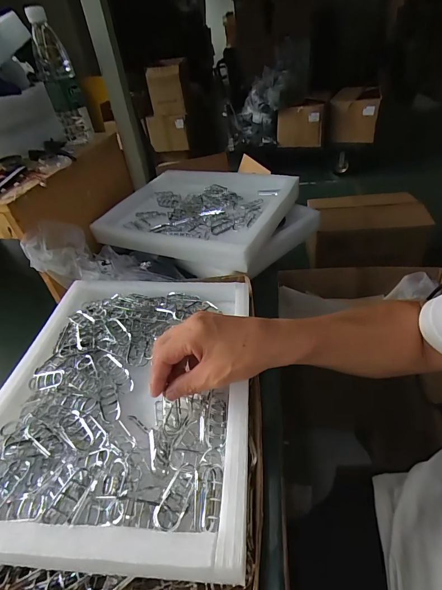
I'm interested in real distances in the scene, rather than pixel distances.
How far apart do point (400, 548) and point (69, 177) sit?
709 millimetres

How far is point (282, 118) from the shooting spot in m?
2.345

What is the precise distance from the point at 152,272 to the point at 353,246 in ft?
4.512

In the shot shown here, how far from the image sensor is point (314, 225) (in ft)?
2.213

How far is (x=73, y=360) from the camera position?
40.2 centimetres

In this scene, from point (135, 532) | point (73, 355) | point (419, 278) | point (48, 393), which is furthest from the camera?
point (419, 278)

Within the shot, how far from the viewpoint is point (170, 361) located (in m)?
0.311

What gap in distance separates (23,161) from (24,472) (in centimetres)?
51.5

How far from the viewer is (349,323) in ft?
1.189

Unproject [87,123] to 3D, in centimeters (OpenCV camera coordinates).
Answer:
(-27.8, -35.6, 66.8)

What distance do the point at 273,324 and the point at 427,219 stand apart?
1506 millimetres

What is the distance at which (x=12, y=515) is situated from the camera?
0.929 ft

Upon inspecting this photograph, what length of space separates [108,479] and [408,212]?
167.5cm

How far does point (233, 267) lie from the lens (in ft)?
1.789

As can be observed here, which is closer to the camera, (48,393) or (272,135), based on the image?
(48,393)

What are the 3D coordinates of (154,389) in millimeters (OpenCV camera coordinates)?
(-67, 95, 323)

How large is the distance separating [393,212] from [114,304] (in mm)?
1503

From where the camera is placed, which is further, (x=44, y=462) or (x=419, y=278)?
(x=419, y=278)

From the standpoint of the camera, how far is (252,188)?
70.0cm

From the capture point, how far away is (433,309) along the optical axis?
1.198 feet

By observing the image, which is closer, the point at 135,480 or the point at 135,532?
the point at 135,532

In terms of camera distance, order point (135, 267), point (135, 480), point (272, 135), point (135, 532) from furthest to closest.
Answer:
point (272, 135) > point (135, 267) > point (135, 480) > point (135, 532)

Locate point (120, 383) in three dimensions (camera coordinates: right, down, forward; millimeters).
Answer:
(-122, 107, 388)
